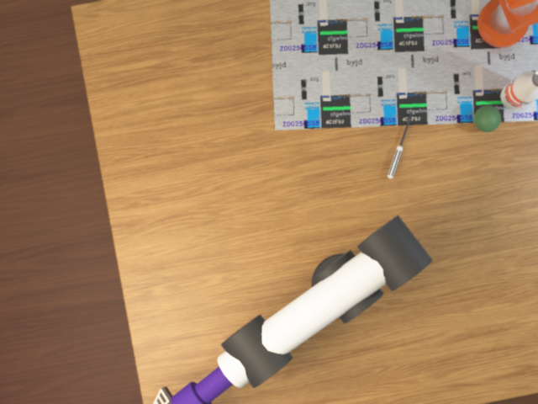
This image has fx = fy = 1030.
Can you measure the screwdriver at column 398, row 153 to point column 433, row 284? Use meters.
0.29
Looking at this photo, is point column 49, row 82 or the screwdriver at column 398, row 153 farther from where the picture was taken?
point column 49, row 82
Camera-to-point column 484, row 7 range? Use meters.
2.21
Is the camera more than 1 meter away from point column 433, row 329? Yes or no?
Yes
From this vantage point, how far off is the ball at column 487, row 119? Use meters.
2.17
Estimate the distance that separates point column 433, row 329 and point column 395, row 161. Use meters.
0.37
